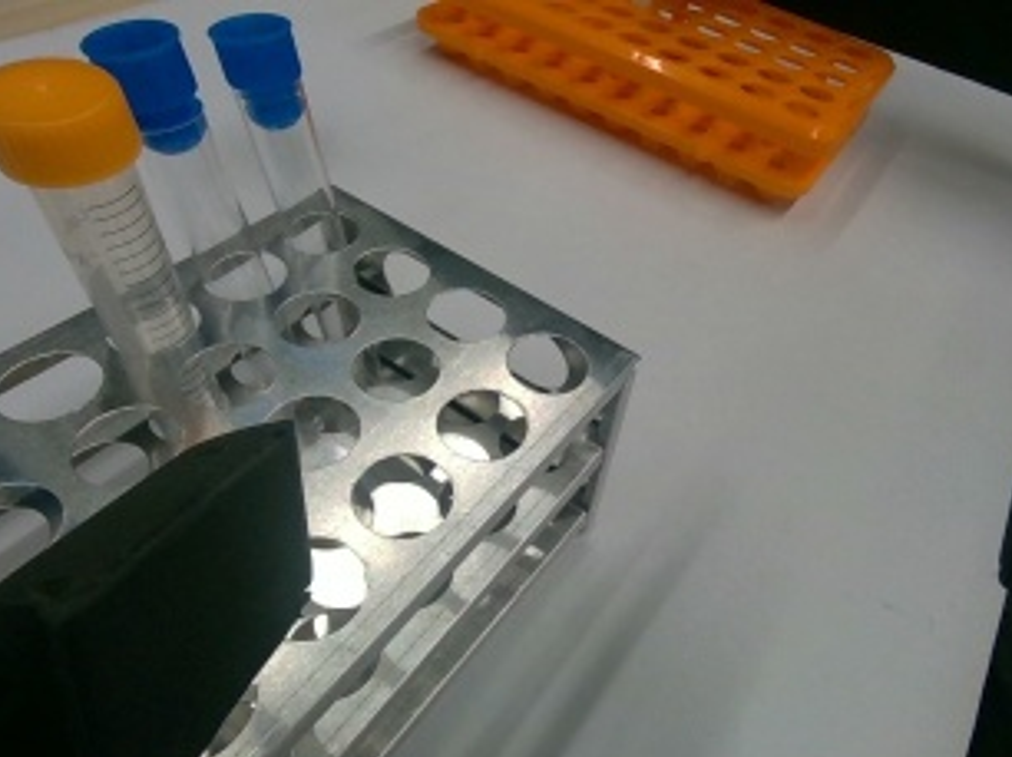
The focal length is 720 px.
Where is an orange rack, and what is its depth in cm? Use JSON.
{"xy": [725, 84], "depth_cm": 33.2}
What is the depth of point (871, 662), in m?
0.208
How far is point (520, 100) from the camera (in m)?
0.387
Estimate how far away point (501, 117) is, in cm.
37.4
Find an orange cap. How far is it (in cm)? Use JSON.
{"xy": [44, 107], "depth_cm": 10.9}
